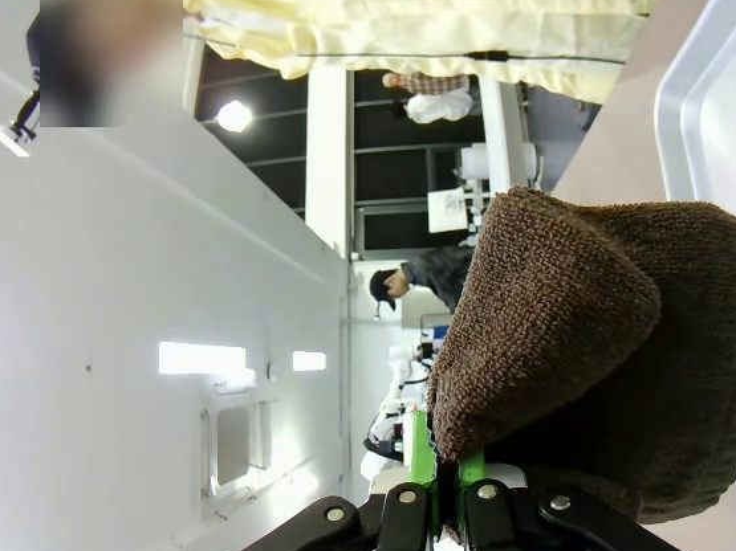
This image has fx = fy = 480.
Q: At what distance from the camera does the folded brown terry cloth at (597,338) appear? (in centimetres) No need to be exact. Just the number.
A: 10
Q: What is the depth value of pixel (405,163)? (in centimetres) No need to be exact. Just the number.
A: 645
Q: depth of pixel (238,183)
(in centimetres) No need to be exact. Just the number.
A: 349
